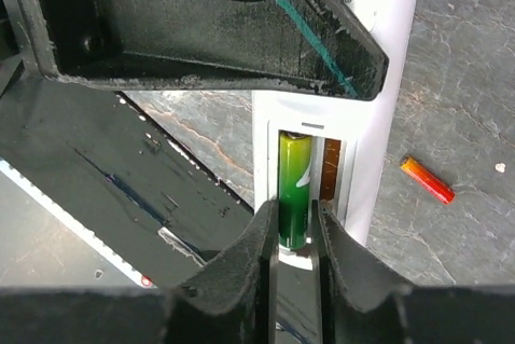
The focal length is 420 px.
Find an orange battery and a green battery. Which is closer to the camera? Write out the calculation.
Orange battery: pixel (411, 166), depth ≈ 28.6 cm
Green battery: pixel (295, 145), depth ≈ 13.0 cm
Compare the depths: 13.0 < 28.6
Closer: green battery
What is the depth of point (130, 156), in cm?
32.6
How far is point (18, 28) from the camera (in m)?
0.096
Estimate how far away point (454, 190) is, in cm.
29.6
